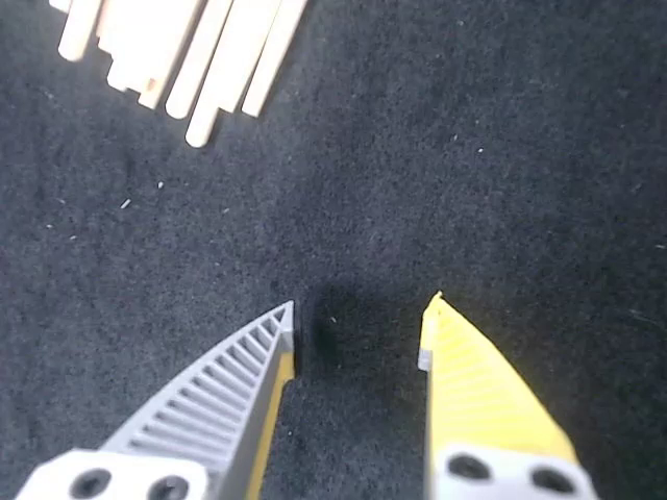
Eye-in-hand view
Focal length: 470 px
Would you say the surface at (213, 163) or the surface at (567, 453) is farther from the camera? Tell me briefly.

The surface at (213, 163) lies farther out.

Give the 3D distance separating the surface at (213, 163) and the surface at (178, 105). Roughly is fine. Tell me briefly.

About 0.02 m, straight-line.

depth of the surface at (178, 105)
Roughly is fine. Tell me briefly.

Its depth is about 0.13 m.

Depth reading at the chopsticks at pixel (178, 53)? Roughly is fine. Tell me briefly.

0.13 m from the camera.

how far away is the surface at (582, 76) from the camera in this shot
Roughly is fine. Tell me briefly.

Looks like 0.12 m.

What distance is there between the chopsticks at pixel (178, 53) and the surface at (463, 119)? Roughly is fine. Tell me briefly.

0.08 m

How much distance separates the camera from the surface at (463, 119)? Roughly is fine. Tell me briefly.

About 0.12 m.

